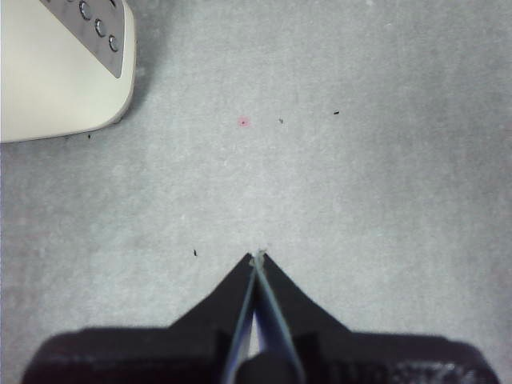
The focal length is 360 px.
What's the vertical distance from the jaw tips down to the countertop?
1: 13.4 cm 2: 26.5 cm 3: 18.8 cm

3

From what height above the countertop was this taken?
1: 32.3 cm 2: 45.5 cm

1

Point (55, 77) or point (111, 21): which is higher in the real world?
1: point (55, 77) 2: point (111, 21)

1

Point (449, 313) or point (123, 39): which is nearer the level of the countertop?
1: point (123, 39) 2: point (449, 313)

2

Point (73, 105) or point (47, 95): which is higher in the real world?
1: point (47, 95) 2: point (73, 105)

1

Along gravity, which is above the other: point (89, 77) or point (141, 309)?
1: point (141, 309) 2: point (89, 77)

2

